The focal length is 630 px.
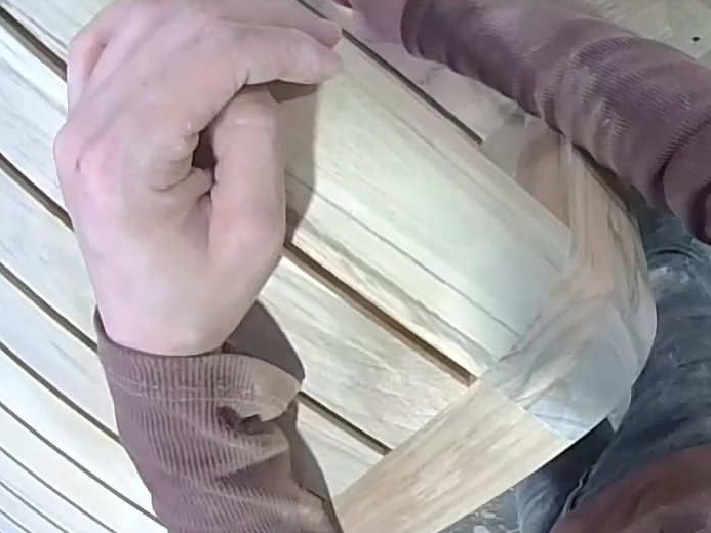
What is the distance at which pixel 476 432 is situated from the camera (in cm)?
21.6

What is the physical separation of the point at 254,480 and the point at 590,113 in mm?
207

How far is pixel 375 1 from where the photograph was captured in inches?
13.66

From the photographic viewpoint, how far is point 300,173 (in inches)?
7.23

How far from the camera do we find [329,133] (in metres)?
0.18

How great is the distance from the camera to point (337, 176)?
0.601 feet

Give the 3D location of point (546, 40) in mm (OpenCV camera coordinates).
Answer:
(85, -107, 272)

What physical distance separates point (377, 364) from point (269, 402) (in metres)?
0.04

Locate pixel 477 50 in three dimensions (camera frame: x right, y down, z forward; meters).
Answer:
(0.057, -0.108, 0.299)

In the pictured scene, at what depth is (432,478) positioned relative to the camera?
0.772 ft

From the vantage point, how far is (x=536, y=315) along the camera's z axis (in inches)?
7.58

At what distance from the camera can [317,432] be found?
9.33 inches

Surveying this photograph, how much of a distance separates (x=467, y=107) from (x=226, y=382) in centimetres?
36.6

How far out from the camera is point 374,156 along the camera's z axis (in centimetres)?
18.4

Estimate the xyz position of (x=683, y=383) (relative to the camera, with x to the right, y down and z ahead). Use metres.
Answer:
(0.264, 0.096, 0.459)
